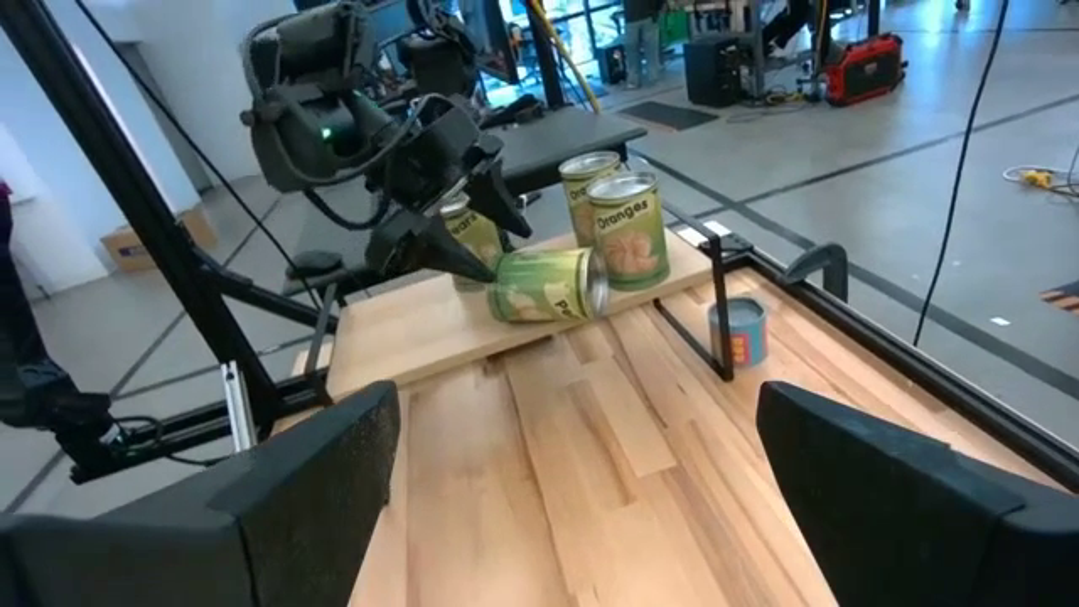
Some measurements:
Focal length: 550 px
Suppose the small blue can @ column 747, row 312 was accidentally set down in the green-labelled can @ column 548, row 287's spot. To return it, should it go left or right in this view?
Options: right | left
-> right
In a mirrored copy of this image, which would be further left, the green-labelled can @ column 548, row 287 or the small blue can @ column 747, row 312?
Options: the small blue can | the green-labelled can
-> the small blue can
